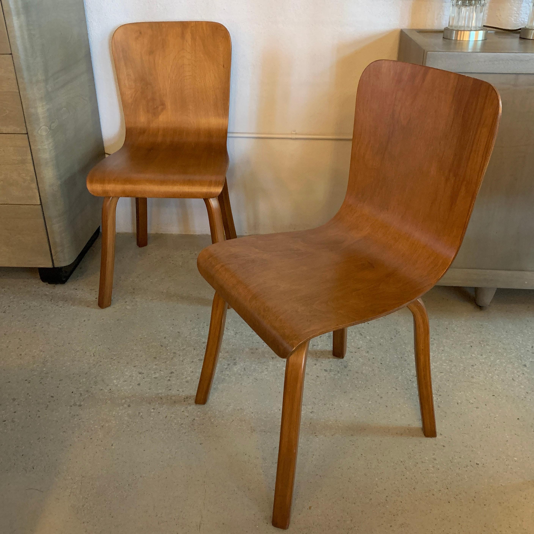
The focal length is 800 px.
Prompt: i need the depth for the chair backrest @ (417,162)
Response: Around 1.657 m.

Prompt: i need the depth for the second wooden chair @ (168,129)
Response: Around 2.305 m.

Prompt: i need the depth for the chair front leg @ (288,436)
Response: Around 1.550 m.

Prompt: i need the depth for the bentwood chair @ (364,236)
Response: Around 1.770 m.

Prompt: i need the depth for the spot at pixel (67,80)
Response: Around 2.179 m.

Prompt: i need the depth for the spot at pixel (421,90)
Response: Around 1.639 m.

